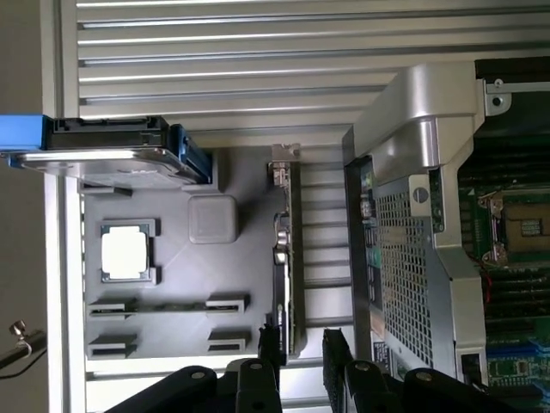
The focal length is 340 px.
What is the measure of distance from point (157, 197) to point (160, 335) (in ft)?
0.447

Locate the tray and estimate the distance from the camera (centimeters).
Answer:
(185, 276), 33.7 centimeters

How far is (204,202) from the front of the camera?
20.2 cm

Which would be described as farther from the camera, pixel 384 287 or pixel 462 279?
pixel 384 287

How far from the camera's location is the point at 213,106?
1.151ft

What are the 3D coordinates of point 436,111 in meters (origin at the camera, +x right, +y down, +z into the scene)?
(0.088, -0.054, 0.183)

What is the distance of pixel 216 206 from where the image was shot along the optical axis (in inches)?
7.94

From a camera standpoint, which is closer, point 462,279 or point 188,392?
point 188,392

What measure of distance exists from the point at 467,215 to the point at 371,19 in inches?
8.96

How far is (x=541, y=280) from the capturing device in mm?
328

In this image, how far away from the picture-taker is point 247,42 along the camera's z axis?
1.164 feet

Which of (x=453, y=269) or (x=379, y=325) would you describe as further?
(x=379, y=325)

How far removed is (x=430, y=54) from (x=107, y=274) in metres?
0.401

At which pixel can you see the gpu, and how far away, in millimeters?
(287, 257), 267 millimeters

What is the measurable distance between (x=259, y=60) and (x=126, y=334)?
1.014ft

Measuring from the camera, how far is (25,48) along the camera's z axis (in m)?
0.393

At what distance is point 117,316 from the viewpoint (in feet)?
1.015

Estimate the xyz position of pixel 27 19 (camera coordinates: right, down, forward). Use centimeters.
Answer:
(-28.2, -21.8, 38.3)

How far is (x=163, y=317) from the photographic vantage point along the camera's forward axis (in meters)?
0.333
